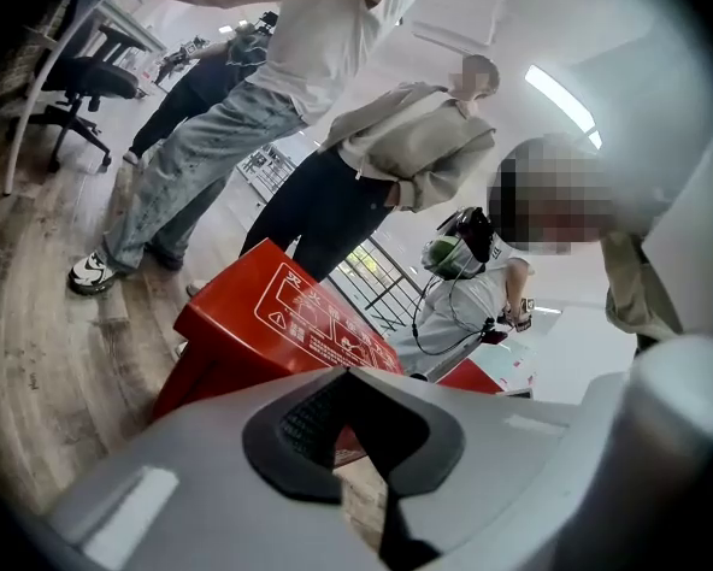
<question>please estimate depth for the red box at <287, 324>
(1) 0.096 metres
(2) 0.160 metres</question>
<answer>2</answer>
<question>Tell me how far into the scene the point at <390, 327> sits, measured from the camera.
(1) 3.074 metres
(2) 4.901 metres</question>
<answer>1</answer>
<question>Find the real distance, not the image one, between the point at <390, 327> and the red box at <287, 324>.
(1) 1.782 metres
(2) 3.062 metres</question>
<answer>2</answer>
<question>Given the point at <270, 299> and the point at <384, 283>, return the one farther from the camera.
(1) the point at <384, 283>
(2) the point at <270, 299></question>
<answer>1</answer>
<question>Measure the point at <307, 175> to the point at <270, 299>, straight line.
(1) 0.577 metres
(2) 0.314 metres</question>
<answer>1</answer>
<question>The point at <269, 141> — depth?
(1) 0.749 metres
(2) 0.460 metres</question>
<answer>2</answer>
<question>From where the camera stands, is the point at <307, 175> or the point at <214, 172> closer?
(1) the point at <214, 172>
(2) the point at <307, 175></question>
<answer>1</answer>
